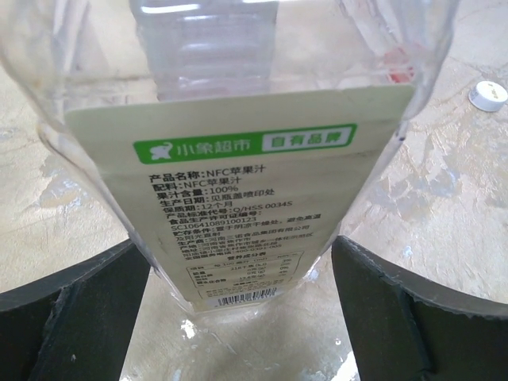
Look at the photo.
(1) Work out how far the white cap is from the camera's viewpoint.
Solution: 28.4 centimeters
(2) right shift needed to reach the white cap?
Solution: yep
